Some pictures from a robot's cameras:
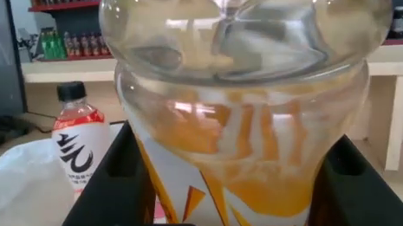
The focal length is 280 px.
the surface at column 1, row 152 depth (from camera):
0.7m
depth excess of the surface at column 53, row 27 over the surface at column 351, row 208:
2.3m
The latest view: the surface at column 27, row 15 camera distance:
2.3m
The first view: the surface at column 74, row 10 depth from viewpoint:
2.2m
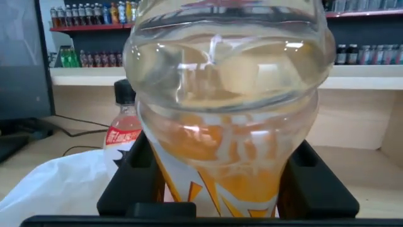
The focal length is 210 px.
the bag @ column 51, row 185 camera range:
0.2m
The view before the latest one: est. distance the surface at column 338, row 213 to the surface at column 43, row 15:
2.7m
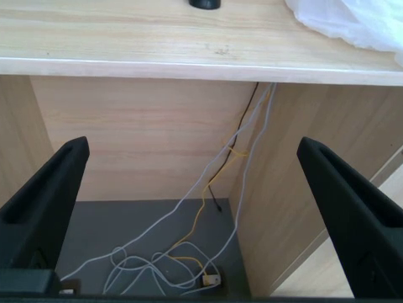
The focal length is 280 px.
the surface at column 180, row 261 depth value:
1.1m
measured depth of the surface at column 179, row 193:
1.3m
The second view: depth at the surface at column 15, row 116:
0.4m
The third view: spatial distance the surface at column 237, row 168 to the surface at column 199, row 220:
0.3m
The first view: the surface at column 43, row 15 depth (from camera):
2.3m
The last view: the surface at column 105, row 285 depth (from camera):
1.0m
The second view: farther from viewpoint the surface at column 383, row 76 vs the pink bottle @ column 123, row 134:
the surface at column 383, row 76
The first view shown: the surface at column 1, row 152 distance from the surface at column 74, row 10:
1.9m
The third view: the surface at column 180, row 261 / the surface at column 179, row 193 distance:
0.3m
